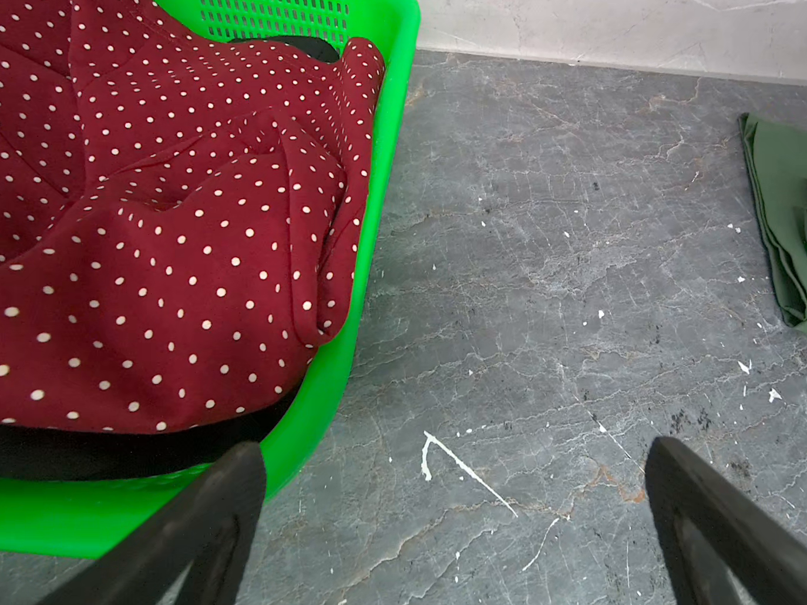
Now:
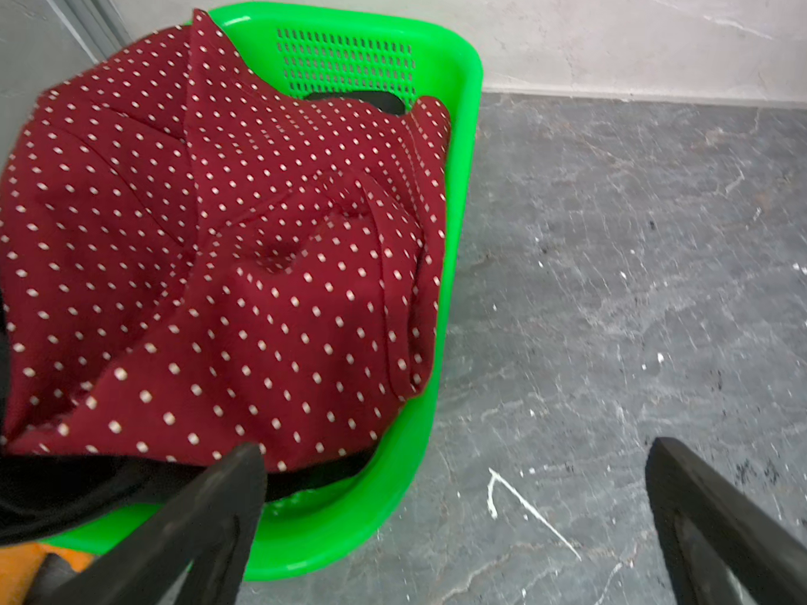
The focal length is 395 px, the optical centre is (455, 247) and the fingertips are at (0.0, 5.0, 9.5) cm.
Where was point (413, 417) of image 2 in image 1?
[325, 368]
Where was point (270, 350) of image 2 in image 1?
[151, 296]
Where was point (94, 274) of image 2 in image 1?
out of view
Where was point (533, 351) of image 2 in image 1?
[473, 311]
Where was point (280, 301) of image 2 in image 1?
[164, 240]
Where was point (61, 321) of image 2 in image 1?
out of view
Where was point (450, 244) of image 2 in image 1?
[375, 186]
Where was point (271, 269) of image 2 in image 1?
[159, 208]
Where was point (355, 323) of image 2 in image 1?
[256, 264]
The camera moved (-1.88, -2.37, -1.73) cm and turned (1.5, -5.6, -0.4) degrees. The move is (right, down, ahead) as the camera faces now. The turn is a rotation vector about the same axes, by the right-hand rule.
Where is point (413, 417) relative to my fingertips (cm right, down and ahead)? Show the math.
Match in image 1: (325, 368)
Lens distortion: small
Without the rotation = (325, 368) rotated by (-1.5, 5.6, 0.4) degrees = (365, 375)
Shift in x = 365 − 413 = -48 px
Pixels from centre = 365 − 455 = -90 px
Depth = (focal length × move right − pixels from centre × move ahead) ÷ shift = (395 × (-1.88) − (-90) × (-1.73)) ÷ (-48) = (-742.6 − 155.7) ÷ (-48) = -898.3 ÷ (-48) = 18.7 cm
Right of the camera ≈ -2.0 cm
Down from the camera ≈ 7.5 cm
Offset = (right, down, depth) − fingertips = (-2.0, 7.5, 18.7) − (0.0, 5.0, 9.5) = (-2.0, 2.5, 9.2) cm
Between the fingers? no
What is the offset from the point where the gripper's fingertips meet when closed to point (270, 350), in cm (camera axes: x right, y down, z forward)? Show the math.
Match in image 1: (151, 296)
Lens distortion: small
Without the rotation = (151, 296) rotated by (-1.5, 5.6, 0.4) degrees = (207, 301)
Shift in x = 207 − 270 = -63 px
Pixels from centre = 207 − 455 = -248 px
Depth = (focal length × move right − pixels from centre × move ahead) ÷ shift = (395 × (-1.88) − (-248) × (-1.73)) ÷ (-63) = (-742.6 − 429.04) ÷ (-63) = -1171.64 ÷ (-63) = 18.6 cm
Right of the camera ≈ -8.8 cm
Down from the camera ≈ 4.6 cm
Offset = (right, down, depth) − fingertips = (-8.8, 4.6, 18.6) − (0.0, 5.0, 9.5) = (-8.8, -0.4, 9.1) cm
Between the fingers? no
